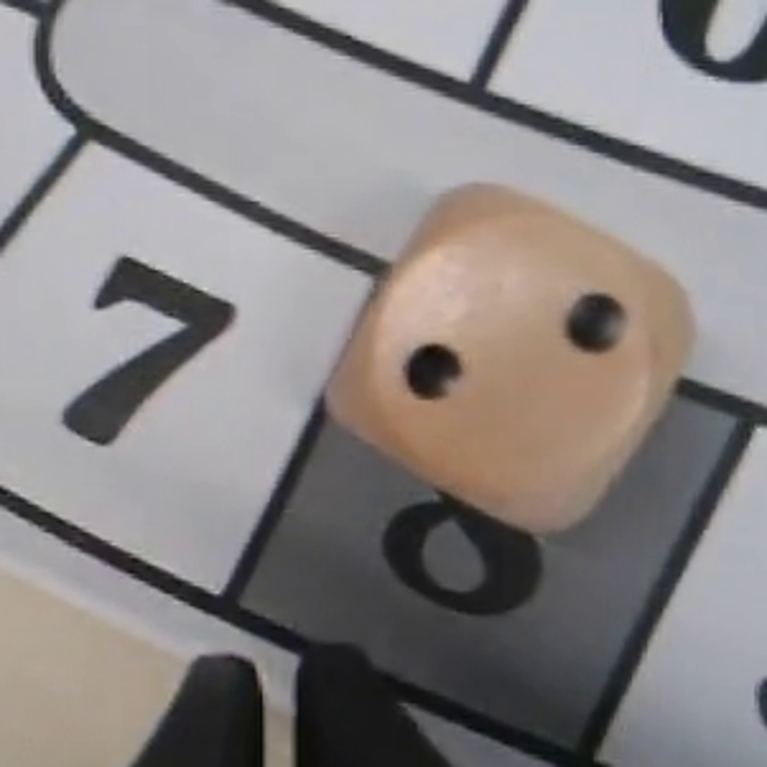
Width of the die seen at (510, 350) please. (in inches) 1.2
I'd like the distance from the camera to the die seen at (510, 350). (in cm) 12.3
